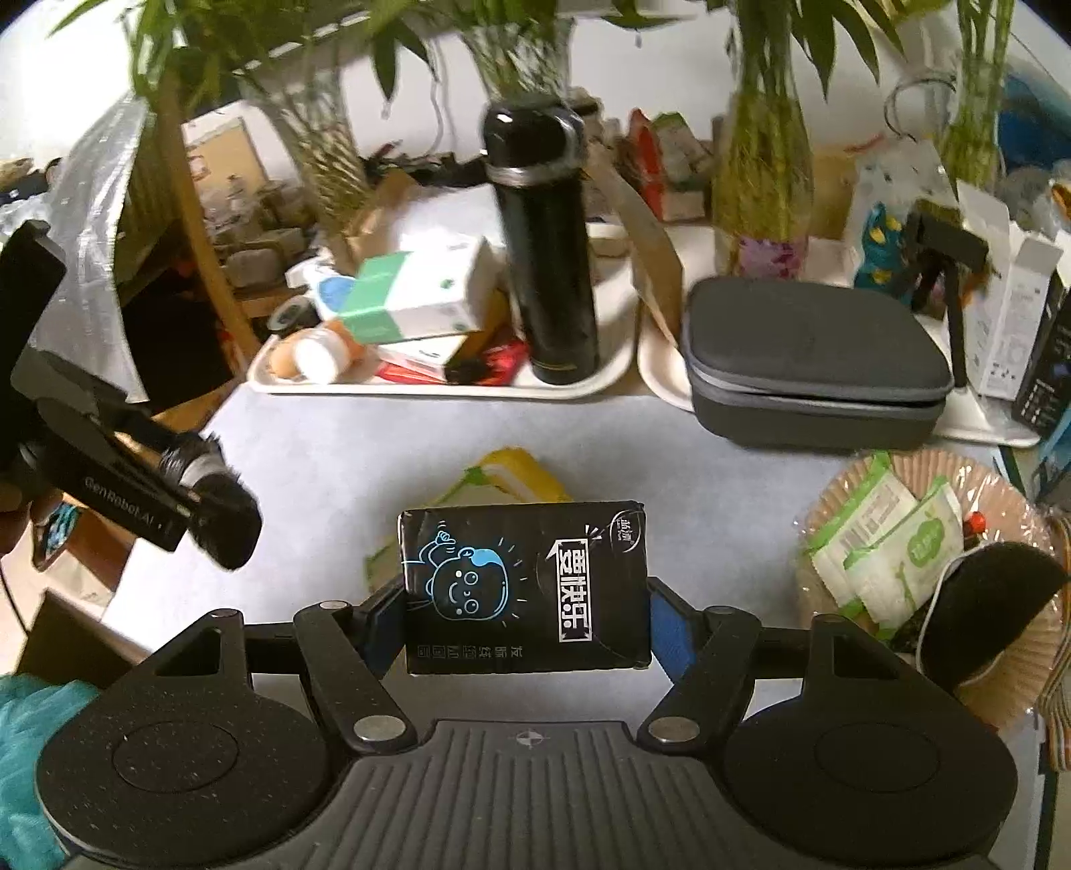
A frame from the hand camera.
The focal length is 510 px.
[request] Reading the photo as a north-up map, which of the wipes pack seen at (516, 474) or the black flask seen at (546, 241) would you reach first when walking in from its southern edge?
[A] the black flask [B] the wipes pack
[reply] [B]
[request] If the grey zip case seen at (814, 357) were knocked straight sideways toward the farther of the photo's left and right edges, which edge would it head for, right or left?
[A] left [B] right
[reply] [A]
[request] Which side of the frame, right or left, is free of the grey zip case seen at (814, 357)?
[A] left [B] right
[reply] [A]
